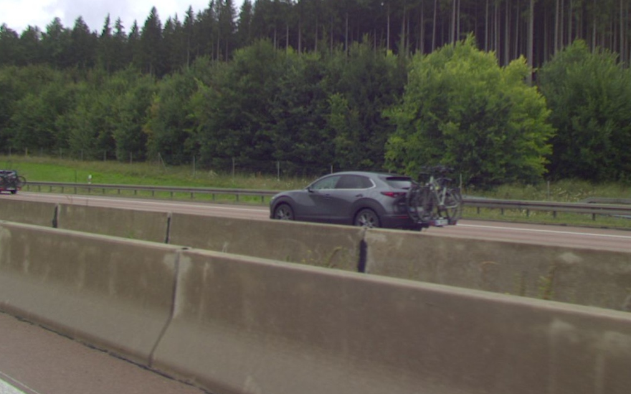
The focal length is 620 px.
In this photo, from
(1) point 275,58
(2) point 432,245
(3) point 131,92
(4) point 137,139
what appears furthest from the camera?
(3) point 131,92

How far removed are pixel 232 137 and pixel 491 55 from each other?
70.9 ft

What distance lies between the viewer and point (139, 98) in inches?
2617

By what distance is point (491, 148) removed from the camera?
3794cm

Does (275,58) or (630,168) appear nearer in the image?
(630,168)

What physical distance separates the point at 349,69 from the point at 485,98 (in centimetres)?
1542

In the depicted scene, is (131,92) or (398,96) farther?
(131,92)

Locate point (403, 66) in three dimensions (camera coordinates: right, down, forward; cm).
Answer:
(664, -955, 4612)

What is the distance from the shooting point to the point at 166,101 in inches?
2433

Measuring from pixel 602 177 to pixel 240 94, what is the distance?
93.7ft

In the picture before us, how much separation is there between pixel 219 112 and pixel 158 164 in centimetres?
1245

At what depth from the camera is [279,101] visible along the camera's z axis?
48575mm

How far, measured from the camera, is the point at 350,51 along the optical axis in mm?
50060

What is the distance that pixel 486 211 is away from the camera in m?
11.8

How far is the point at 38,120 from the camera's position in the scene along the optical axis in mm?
80314

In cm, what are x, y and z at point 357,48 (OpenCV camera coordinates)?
(345, -1176, 5000)

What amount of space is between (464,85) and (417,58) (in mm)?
10915

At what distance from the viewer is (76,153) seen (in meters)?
75.6

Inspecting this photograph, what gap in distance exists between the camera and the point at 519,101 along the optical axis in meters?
40.8

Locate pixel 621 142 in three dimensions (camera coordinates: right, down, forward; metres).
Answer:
(20.63, -3.59, 40.91)

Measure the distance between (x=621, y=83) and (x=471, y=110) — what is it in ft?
38.2

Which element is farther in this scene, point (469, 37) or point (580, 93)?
point (469, 37)

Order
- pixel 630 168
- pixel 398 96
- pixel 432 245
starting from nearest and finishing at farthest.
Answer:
pixel 432 245 → pixel 630 168 → pixel 398 96
